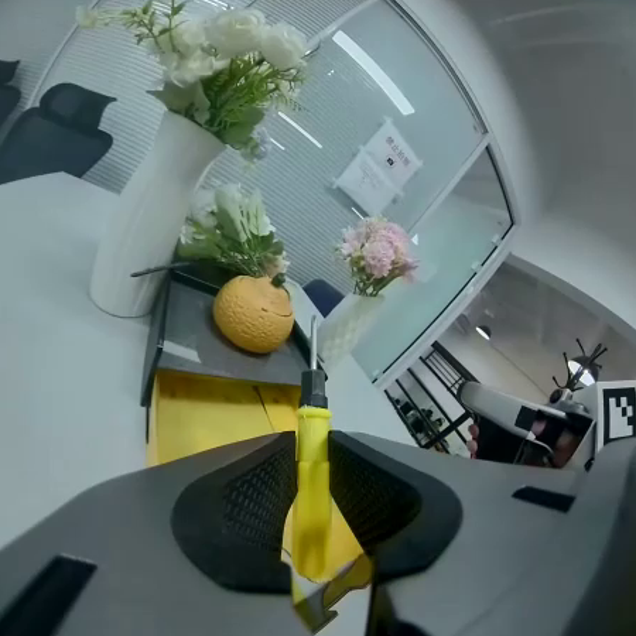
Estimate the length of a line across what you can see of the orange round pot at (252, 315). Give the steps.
Real size ≈ 8.7 cm
Opposite edges: (252, 276), (252, 354)
Size in the image = 354 - 276 = 78 px
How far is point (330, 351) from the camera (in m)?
0.342
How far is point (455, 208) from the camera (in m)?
1.483
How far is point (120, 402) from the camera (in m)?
0.153
